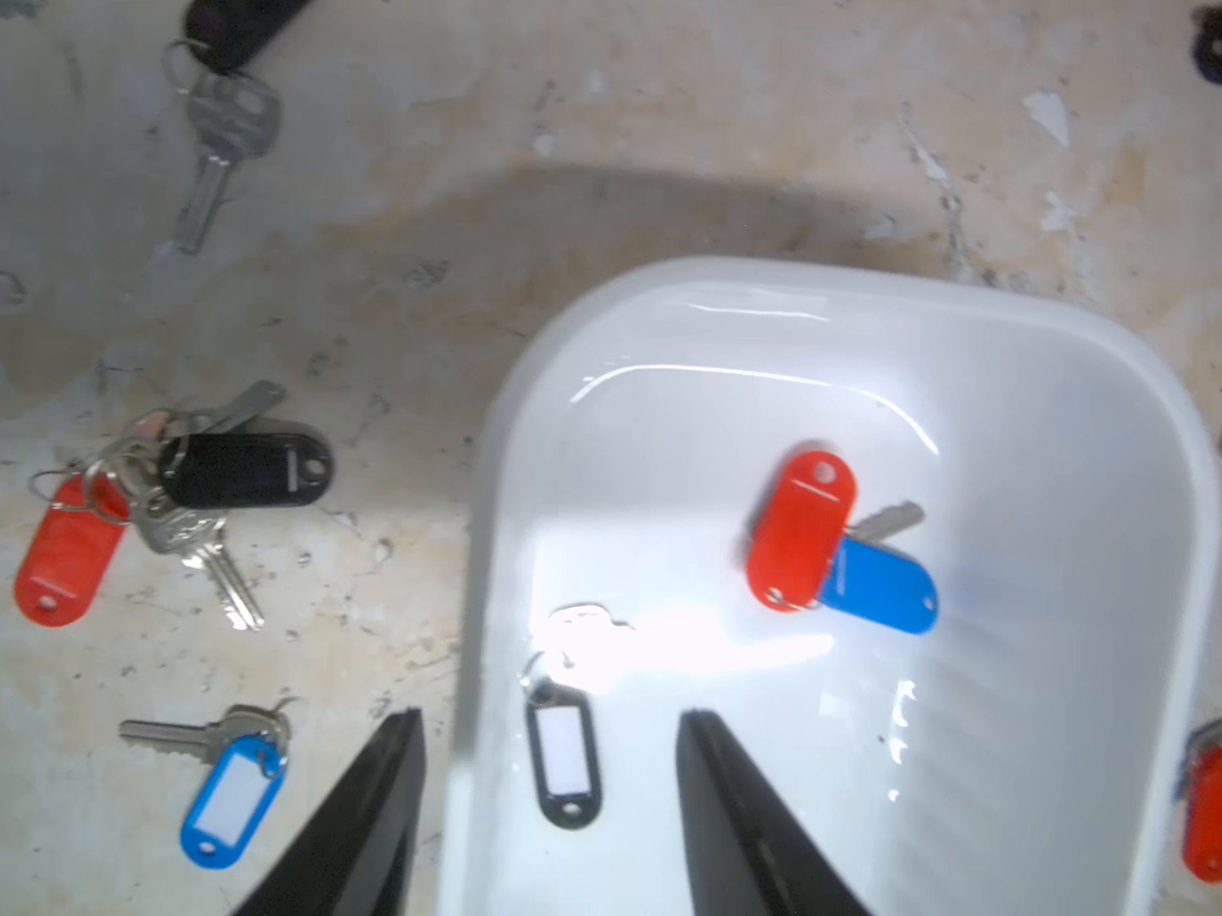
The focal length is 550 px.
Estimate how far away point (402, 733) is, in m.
0.09
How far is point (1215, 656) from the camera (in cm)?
19.2
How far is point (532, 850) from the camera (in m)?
0.18
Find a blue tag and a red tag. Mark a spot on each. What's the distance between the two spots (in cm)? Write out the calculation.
Blue tag: at (239, 791), depth ≈ 18.1 cm
Red tag: at (799, 534), depth ≈ 16.9 cm
Offset in the image plane ≈ 19.8 cm
Depth offset = 18.1 − 16.9 = 1.2 cm
Distance = √(offset in the image plane² + depth offset²) = √(19.8² + 1.2²) = 19.8 cm
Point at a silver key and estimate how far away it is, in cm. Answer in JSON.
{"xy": [234, 106], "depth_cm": 16.4}
